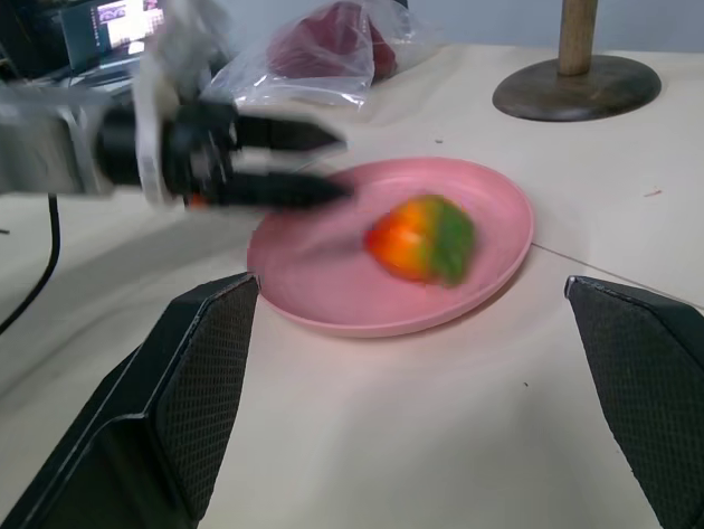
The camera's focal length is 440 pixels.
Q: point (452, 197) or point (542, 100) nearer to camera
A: point (452, 197)
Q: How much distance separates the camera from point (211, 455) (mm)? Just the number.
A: 74
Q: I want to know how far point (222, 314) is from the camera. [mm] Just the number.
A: 78
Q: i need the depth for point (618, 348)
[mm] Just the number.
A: 83
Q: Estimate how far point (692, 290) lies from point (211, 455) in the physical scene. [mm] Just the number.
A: 269
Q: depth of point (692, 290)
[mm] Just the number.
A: 241
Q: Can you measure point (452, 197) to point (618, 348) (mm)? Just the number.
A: 271
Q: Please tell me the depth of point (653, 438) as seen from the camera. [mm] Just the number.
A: 73
